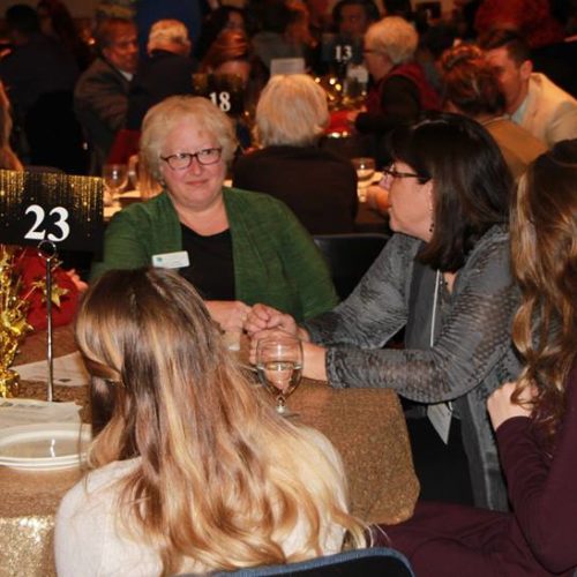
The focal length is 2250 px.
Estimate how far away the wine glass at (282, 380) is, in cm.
443.5
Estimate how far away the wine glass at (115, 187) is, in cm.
979.5
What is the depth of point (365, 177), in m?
10.520
